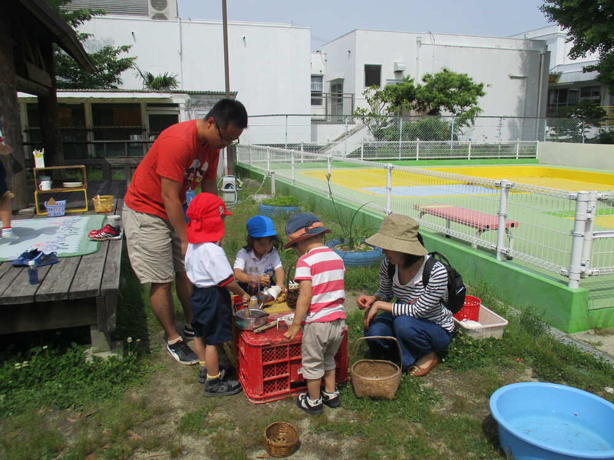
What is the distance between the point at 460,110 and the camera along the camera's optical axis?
75.2ft

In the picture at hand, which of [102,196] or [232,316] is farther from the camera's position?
[102,196]

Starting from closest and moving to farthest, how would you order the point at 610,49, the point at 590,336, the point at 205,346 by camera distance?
the point at 205,346, the point at 590,336, the point at 610,49

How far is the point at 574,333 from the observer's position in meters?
3.82

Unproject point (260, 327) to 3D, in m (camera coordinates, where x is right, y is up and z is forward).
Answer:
(-0.30, -0.62, 3.05)

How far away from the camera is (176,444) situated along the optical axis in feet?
8.61

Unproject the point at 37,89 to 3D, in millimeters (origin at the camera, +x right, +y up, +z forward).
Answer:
(-4307, 2249, 7707)

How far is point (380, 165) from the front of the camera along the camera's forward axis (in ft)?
23.1

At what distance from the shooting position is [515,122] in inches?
922

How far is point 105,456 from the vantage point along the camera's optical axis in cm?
253

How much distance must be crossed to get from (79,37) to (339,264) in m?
21.6

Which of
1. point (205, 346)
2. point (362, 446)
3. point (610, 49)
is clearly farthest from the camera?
point (610, 49)

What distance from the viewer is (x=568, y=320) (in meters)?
3.80

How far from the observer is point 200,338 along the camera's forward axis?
3160 millimetres

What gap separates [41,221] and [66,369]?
289 cm

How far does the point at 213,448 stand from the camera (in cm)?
260

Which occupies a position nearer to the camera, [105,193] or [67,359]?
[67,359]

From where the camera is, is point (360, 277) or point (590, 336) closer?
point (590, 336)

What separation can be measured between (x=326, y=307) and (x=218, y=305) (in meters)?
0.70

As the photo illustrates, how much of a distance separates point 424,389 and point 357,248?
2992 mm

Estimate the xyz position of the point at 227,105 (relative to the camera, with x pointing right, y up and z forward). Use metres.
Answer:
(-0.52, 0.81, 3.14)

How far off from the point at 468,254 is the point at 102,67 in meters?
20.6

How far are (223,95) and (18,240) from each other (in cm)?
1417
